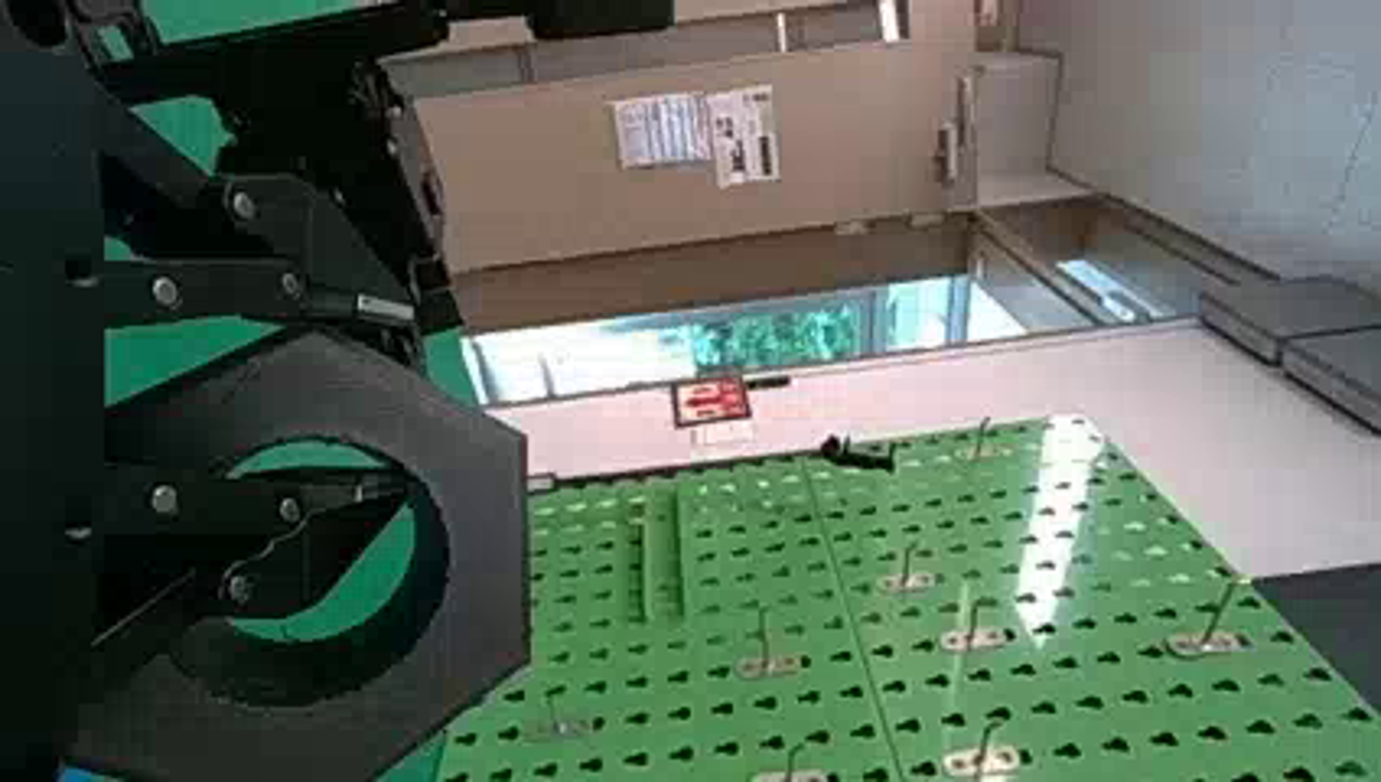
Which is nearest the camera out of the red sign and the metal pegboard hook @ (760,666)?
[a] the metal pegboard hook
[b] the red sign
a
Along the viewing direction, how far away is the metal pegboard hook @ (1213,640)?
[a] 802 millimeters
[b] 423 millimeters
a
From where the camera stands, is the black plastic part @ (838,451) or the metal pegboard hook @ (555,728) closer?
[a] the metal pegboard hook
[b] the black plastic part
a
